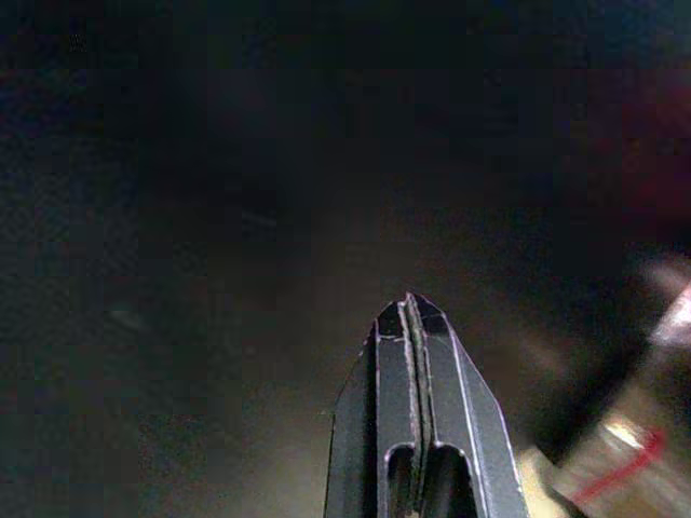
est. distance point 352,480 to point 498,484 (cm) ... 2
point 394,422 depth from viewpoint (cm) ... 7
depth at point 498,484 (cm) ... 6
